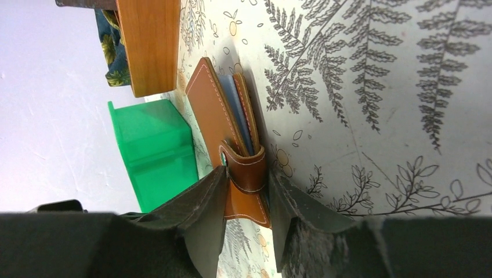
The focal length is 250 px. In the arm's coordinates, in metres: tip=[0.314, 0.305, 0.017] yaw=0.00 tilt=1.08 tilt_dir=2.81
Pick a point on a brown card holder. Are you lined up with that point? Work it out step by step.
Brown card holder: at (226, 146)
Going straight down, the gripper lands at: (247, 172)
Error right in the image: about -0.013 m
Error up in the image: about 0.014 m
Image right, in the arm's axes = (cos(yaw), sin(yaw)) = (cos(0.00), sin(0.00)) = (1.000, 0.000)
Image up, in the arm's axes = (-sin(yaw), cos(yaw)) = (0.000, 1.000)
Move = error right * image right + error up * image up = -0.013 * (1.000, 0.000) + 0.014 * (0.000, 1.000) = (-0.013, 0.014) m
Goal = tip + move = (0.314, 0.305) + (-0.013, 0.014) = (0.301, 0.319) m
Length of the move = sqrt((-0.013)^2 + 0.014^2) = 0.019 m
Lined up (within 0.02 m)? 0.019 < 0.02, so yes
